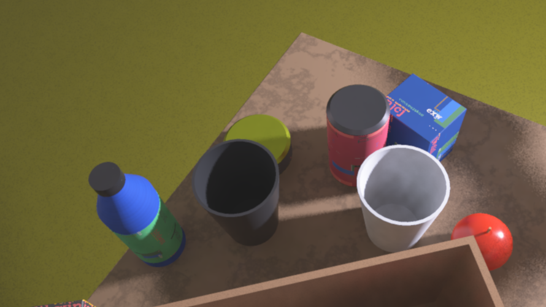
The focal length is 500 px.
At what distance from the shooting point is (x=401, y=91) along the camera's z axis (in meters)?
0.56

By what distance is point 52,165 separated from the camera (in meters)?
1.73

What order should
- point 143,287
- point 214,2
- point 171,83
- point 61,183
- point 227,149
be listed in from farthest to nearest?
point 214,2, point 171,83, point 61,183, point 143,287, point 227,149

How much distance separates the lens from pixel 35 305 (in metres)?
1.48

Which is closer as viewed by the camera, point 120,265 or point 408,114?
point 408,114

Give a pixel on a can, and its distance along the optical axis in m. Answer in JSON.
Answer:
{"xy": [355, 129], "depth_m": 0.506}

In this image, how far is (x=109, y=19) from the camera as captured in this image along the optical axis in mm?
2082

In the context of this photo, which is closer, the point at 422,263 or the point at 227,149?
the point at 422,263

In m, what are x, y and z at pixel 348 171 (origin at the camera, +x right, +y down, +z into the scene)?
(0.086, 0.020, 0.575)

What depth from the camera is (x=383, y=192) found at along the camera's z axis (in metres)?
0.57

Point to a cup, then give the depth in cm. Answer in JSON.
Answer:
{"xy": [400, 195], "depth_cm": 56.9}

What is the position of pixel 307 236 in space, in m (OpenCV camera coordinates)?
(0.040, 0.096, 0.583)

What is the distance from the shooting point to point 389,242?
52.5cm

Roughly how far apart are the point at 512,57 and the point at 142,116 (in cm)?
131.3

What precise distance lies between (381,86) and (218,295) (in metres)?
0.41

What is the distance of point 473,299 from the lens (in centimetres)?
40.1

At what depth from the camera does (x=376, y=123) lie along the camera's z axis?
50.7 centimetres

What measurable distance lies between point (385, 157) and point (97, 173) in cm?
28.2

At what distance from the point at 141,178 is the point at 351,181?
24.2 centimetres

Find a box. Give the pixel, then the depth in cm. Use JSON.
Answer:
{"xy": [423, 117], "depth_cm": 54.3}
